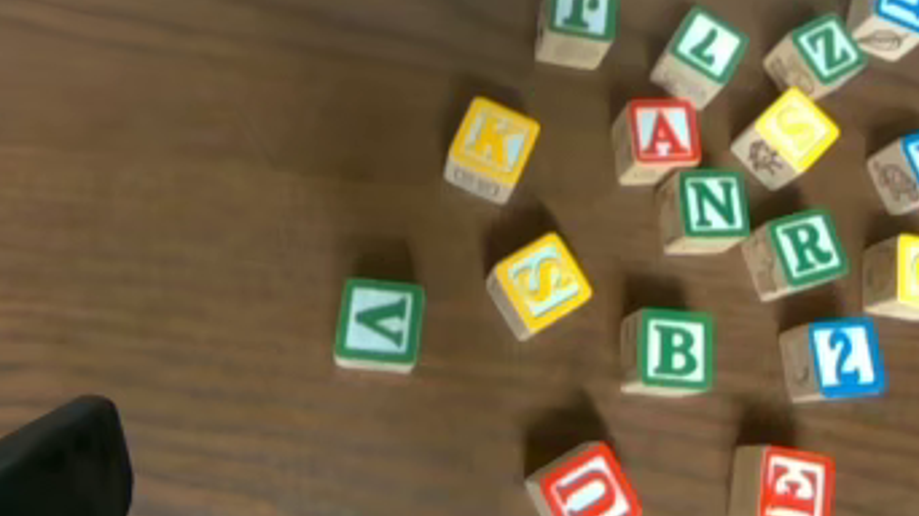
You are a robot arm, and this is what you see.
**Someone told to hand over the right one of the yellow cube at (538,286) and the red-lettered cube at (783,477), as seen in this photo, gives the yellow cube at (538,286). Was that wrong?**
yes

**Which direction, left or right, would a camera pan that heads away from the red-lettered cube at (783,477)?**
left

